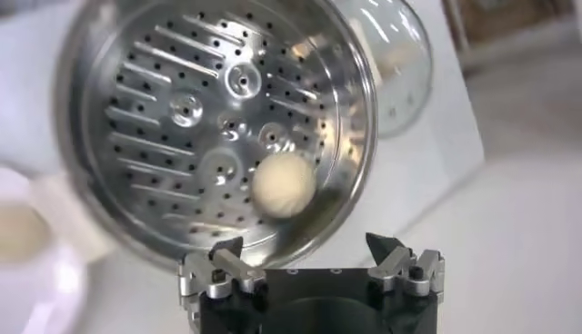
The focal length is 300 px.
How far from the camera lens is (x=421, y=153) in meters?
0.652

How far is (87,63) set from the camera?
26.6cm

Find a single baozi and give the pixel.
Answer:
(284,183)

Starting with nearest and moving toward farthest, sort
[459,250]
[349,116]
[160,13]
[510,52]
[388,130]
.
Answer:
1. [160,13]
2. [349,116]
3. [459,250]
4. [388,130]
5. [510,52]

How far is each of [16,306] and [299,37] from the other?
0.492 meters

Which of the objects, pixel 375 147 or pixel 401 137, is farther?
pixel 401 137

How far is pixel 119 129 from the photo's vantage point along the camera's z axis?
29.6 centimetres

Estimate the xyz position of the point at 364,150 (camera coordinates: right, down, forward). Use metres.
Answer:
(0.080, -0.025, 0.339)

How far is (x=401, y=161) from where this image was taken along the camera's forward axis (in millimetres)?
631

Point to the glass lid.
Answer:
[400,63]

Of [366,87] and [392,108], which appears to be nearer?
[366,87]

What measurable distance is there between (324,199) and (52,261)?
36.6cm

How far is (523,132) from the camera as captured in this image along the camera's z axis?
2.506ft

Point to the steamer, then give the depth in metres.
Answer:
[218,136], 0.332 metres

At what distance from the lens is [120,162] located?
0.980 ft

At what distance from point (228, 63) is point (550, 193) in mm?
594

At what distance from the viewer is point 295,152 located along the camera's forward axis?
0.358 metres

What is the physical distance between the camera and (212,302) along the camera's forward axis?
141mm

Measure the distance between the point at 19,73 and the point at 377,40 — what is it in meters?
0.567

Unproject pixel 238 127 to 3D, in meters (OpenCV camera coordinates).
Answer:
(-0.062, -0.051, 0.338)
